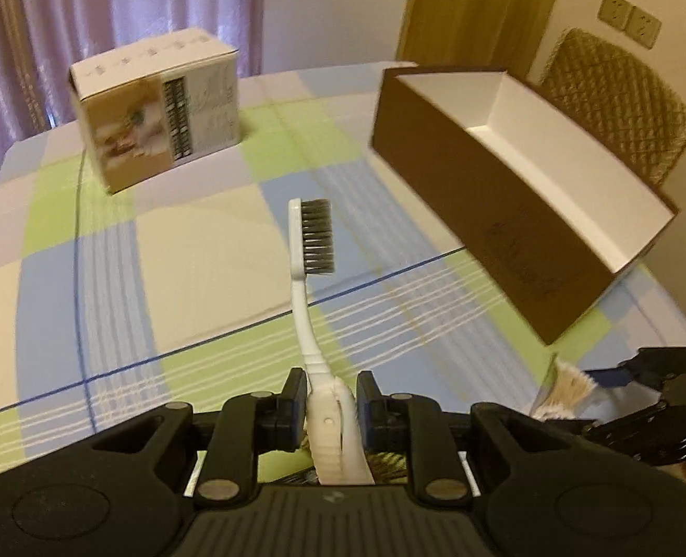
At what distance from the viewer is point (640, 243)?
414 mm

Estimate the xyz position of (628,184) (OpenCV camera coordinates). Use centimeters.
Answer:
(38.2, -12.7, 40.6)

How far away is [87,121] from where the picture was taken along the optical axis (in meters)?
0.309

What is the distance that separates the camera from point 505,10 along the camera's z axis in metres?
0.718

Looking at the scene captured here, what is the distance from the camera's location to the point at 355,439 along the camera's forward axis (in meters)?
0.118

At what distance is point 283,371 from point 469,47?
85.4cm

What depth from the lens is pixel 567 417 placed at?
0.286 metres

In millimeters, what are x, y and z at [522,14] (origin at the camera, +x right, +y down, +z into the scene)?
(469, -682, 753)

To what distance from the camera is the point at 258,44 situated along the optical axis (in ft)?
4.242

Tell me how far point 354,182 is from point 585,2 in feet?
2.967

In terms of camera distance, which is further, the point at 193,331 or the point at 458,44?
the point at 458,44

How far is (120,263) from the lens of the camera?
1.119 ft

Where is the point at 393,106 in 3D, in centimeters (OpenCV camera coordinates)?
(6.0, -20.3, 42.4)

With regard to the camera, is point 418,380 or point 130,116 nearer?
point 418,380

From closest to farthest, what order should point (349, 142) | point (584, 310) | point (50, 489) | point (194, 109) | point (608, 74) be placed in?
point (50, 489) < point (584, 310) < point (194, 109) < point (349, 142) < point (608, 74)

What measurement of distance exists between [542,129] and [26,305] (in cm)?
69.9

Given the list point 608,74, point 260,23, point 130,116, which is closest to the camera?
point 130,116

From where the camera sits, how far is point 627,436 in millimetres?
197

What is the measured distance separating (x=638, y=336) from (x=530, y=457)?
441 mm

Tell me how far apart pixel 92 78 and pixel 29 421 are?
0.350 meters

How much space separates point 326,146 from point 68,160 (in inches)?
14.29

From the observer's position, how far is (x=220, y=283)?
34.5 centimetres
